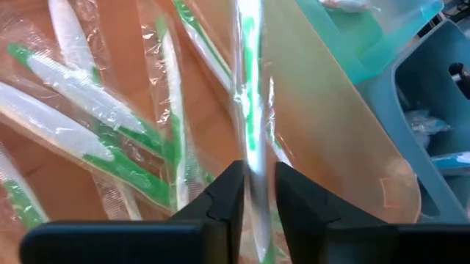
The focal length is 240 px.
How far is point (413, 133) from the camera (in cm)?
14.1
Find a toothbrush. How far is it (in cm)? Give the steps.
Pixel: (33, 114)
Opposite edges: (77, 157), (91, 133)
Size in pixels = sqrt((91 - 77)^2 + (157 - 133)^2) = 28 px
Real size ≈ 1.3 cm
Depth = focal length * real size / size in pixels = 240 * 1.3 / 28 = 11.1 cm
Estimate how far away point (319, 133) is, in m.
0.176
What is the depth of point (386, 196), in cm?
15.4
